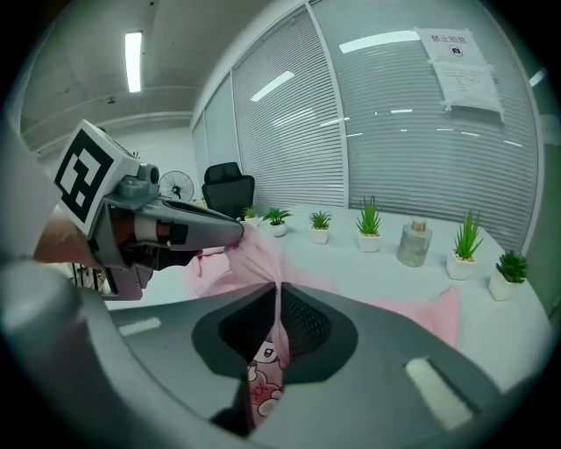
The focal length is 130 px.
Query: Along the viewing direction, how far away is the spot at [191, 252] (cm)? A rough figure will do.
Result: ~14 cm
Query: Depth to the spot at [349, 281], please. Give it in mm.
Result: ~217 mm
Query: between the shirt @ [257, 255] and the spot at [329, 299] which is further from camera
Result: the shirt @ [257, 255]
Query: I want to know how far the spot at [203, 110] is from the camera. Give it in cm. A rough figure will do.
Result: ~172 cm
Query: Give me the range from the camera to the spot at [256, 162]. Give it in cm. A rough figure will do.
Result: ~117 cm
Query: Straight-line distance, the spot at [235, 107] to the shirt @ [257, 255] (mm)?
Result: ~1663 mm
